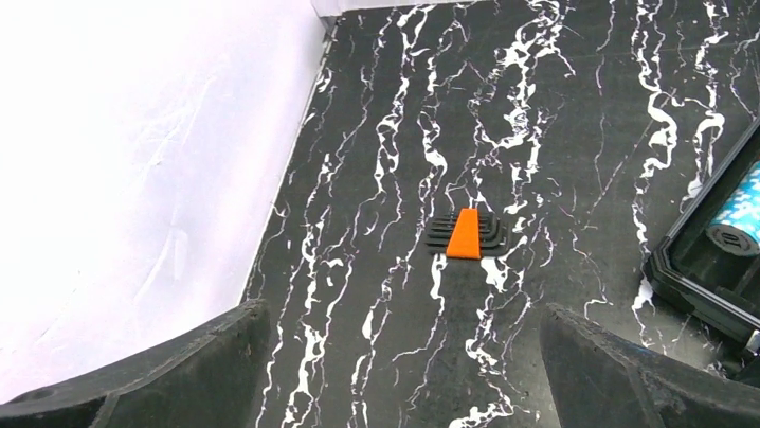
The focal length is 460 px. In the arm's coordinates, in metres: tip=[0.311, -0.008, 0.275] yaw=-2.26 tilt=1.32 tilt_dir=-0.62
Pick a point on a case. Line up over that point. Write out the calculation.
Case: pixel (722, 286)
Where the gripper would land: (483, 409)
Error right in the picture ≈ 0.193 m
Error up in the picture ≈ 0.083 m
Picture right, in the arm's axes = (cos(yaw), sin(yaw)) = (cos(-2.26), sin(-2.26)) = (-0.636, -0.772)
Picture up, in the arm's axes = (-sin(yaw), cos(yaw)) = (0.772, -0.636)
Move = error right × picture right + error up × picture up = 0.193 × (-0.636, -0.772) + 0.083 × (0.772, -0.636) = (-0.059, -0.202) m
New position = tip + move = (0.311, -0.008) + (-0.059, -0.202) = (0.252, -0.210) m
Length of the move = √((-0.059)² + (-0.202)²) = 0.210 m
Lined up to begin with (within 0.02 m)? 0.210 ≥ 0.02, so no
